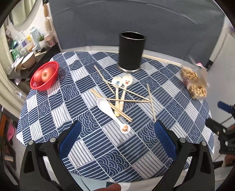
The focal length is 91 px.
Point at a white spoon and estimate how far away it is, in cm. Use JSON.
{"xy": [108, 110], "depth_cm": 28.1}
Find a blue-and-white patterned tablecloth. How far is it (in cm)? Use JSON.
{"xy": [102, 147], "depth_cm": 23.0}
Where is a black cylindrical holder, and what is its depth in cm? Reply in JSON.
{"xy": [131, 52], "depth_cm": 30.8}
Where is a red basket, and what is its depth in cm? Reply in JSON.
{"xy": [44, 76], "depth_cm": 28.8}
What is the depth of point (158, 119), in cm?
28.0
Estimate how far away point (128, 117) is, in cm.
26.4
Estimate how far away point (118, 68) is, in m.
0.40
